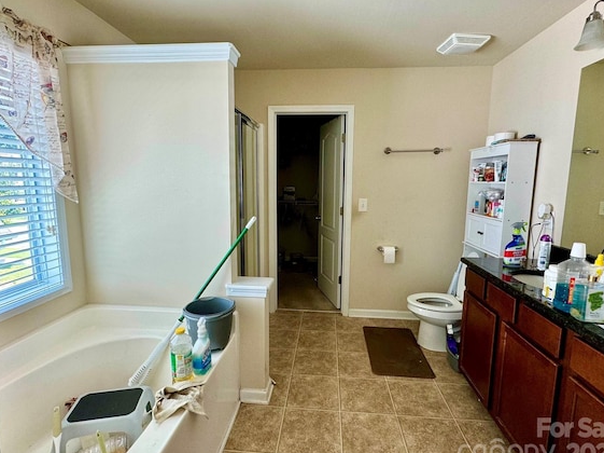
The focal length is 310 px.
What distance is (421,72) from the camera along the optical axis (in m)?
2.79

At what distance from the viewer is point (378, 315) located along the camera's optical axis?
3.15 metres

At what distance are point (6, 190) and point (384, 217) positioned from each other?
268cm

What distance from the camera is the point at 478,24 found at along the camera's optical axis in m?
2.04

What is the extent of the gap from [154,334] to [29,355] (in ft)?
1.88

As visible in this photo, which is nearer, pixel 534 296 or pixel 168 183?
pixel 534 296

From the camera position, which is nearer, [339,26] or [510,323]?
[510,323]

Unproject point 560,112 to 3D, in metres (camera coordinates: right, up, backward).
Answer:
(1.63, 0.72, -1.95)

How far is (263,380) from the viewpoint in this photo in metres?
1.95

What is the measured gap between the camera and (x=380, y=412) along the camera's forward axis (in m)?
1.89

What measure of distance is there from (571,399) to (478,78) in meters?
2.59

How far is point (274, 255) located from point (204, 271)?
1275 mm

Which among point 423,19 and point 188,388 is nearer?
point 188,388

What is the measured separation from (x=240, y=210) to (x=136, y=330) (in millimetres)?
1046

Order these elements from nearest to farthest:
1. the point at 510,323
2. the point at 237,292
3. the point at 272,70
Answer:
the point at 510,323 < the point at 237,292 < the point at 272,70

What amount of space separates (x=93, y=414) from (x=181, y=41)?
2.44 metres

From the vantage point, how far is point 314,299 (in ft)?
11.8

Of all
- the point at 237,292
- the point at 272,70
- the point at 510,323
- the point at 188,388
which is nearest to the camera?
the point at 188,388

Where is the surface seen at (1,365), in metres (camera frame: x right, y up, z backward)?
(-1.40, -0.64, -1.46)

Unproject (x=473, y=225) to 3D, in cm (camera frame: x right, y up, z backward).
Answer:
(146, 1, -266)

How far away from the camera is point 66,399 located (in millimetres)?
1645

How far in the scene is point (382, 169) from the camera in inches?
116

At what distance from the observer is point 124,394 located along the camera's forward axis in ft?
4.93
